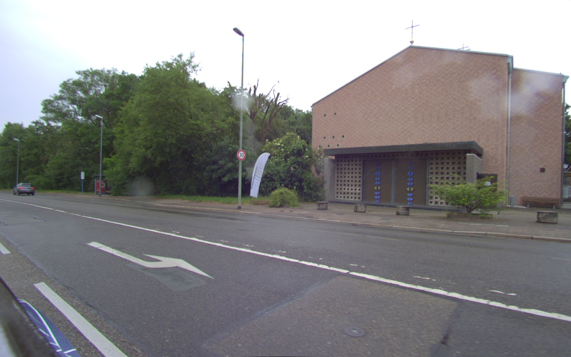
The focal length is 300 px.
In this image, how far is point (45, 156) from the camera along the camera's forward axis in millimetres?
62757

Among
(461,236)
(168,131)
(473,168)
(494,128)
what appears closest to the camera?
(461,236)

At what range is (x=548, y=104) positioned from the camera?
788 inches

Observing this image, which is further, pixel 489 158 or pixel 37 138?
pixel 37 138

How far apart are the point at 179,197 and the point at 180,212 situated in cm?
1221

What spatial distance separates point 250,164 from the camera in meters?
25.9

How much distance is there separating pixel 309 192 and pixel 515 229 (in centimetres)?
1408

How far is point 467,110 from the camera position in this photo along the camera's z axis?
817 inches

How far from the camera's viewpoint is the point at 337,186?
22963 mm

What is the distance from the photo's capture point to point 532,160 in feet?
67.1

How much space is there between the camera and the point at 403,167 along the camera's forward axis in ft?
65.7

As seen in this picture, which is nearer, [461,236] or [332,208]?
[461,236]

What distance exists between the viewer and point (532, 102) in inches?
808

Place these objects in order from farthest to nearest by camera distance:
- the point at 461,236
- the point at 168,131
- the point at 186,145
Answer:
the point at 186,145, the point at 168,131, the point at 461,236

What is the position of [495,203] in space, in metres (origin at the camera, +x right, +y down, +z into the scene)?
(8.72, 1.04, 12.06)

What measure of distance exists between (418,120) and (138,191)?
32.5 m

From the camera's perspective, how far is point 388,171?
20.7m

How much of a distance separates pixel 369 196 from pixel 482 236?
12.3 metres

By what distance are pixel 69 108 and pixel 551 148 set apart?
62850mm

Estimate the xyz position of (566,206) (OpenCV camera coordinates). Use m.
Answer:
(18.91, 1.86, 19.65)

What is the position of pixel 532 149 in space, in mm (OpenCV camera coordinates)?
(17339, -1874, 20497)

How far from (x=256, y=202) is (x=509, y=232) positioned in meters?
14.4

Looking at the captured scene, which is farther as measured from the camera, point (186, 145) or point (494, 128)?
point (186, 145)
